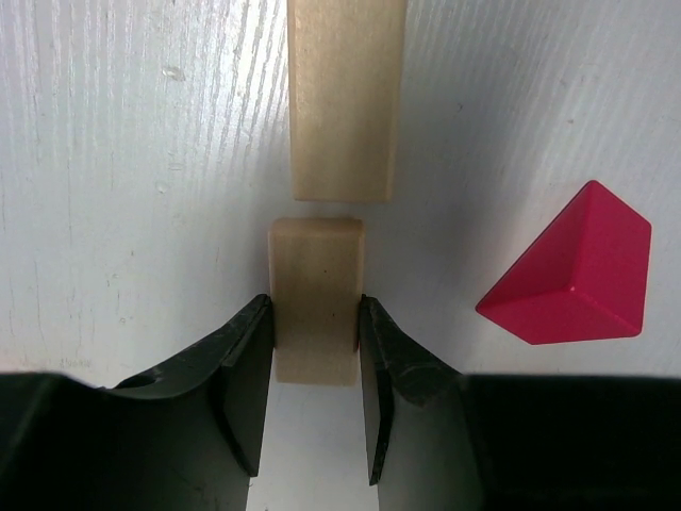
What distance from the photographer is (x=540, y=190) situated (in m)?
0.135

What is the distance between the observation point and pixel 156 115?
0.126m

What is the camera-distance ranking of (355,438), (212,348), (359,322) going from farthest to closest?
(355,438) → (359,322) → (212,348)

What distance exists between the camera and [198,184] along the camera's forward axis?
13.5 cm

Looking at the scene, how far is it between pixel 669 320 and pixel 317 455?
15.0 cm

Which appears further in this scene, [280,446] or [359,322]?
[280,446]

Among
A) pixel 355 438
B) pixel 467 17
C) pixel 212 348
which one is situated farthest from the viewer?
pixel 355 438

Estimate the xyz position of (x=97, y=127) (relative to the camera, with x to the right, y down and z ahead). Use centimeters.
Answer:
(-7.3, -4.1, 12.8)

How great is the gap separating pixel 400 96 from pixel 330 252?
0.168 feet

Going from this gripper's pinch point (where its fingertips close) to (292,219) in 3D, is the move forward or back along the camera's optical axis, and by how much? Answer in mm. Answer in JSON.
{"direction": "back", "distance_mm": 18}

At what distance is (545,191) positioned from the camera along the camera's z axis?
0.135 meters

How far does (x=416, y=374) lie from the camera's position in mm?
78

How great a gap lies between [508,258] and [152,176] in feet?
0.401

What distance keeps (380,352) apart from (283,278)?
44mm

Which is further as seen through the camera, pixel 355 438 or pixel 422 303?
pixel 355 438

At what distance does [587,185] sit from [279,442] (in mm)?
155

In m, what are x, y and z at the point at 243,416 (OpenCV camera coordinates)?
(-0.021, 0.037, 0.098)

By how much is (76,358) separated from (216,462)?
118mm

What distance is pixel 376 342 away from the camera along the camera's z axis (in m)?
0.101

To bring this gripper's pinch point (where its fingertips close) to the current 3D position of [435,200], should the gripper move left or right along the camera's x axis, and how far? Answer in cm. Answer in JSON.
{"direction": "right", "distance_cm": 3.9}

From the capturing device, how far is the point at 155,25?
0.117 metres

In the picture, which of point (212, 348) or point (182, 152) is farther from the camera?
point (182, 152)

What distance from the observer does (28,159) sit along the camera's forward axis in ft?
0.434

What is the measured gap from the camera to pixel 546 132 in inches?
5.01

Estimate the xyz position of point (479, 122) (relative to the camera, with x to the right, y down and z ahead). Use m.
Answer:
(0.045, -0.042, 0.126)

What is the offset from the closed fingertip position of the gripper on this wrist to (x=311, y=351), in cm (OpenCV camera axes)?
(-0.2, 1.4, -1.2)

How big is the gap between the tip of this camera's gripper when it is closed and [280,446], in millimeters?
75
